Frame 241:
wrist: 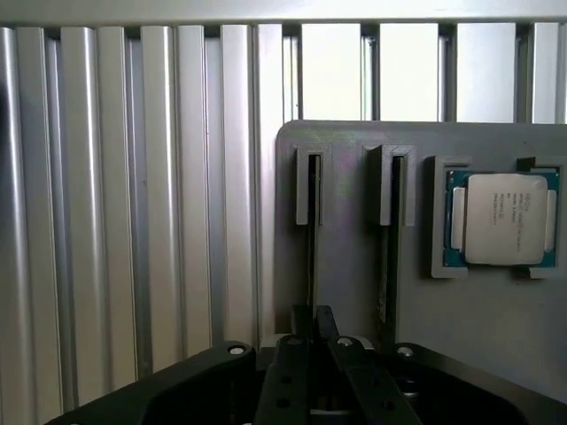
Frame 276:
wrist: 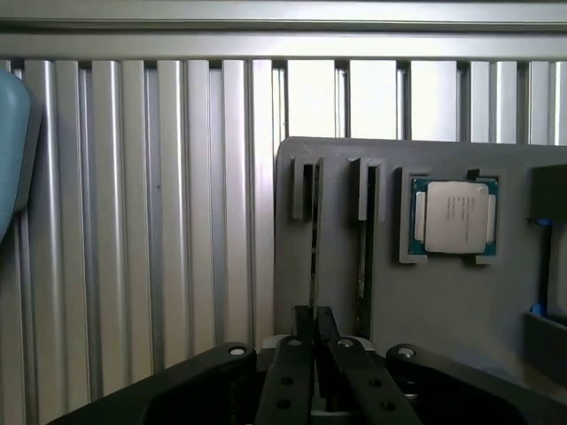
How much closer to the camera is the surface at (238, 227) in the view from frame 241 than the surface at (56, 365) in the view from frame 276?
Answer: 3.4 cm
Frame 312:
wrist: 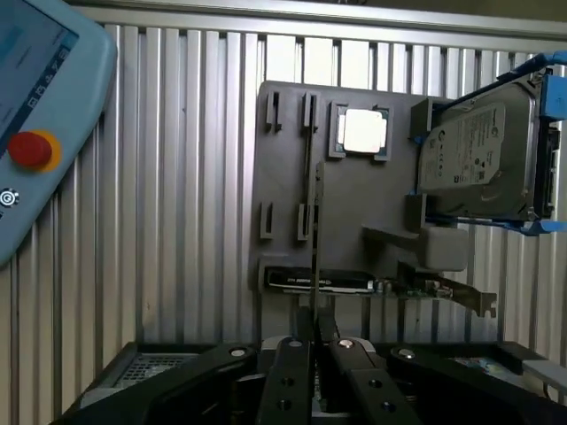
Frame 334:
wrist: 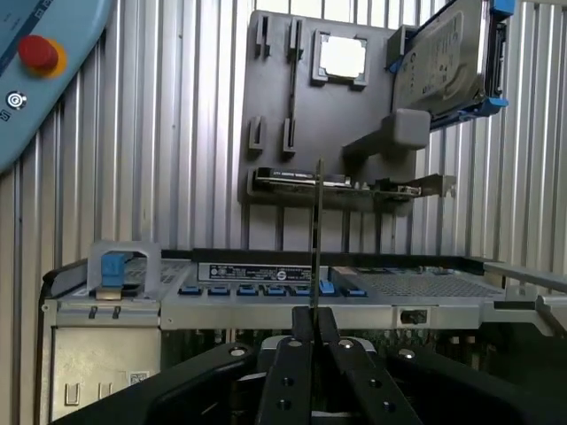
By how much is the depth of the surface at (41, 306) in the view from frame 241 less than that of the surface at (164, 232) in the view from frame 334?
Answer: 20.1 cm
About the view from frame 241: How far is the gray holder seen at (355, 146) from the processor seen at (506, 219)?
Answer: 7.6 cm
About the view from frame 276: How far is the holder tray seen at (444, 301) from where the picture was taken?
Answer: 21.2 cm
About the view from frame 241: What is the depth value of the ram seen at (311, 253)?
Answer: 16.3 cm
